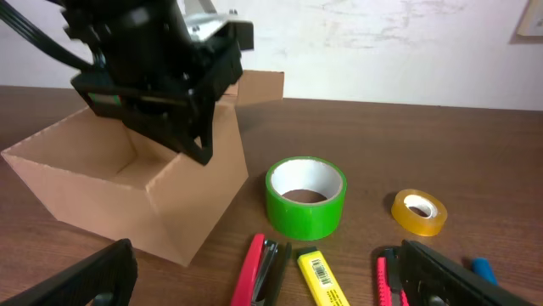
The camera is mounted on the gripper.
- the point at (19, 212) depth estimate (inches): 13.3
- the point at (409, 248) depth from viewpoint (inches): 3.5
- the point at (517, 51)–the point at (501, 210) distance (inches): 14.1
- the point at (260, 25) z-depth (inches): 21.8
